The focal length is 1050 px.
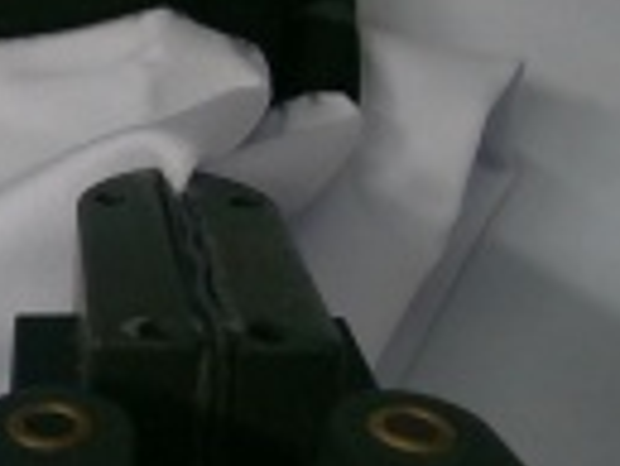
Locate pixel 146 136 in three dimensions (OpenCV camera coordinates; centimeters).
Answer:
(-1.8, -1.1, 11.6)

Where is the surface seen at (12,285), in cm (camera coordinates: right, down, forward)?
(-3.3, 0.6, 11.3)

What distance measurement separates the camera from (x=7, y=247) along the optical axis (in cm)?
11.0

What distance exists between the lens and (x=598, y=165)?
150 mm

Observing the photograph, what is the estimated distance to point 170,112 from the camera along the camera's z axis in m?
0.122

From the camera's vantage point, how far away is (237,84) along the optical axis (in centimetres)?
12.1

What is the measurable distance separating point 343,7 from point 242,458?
0.077 meters

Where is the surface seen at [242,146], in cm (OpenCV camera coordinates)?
(-0.8, -1.0, 12.3)

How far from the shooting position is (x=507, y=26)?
161 mm

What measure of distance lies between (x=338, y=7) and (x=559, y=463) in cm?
6.2

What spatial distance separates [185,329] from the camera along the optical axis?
0.077m

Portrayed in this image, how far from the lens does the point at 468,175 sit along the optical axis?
0.467 feet

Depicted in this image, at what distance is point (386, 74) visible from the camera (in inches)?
5.45

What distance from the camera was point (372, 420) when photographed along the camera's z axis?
73 millimetres

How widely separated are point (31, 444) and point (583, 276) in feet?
0.310

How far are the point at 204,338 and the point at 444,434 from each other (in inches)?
0.68
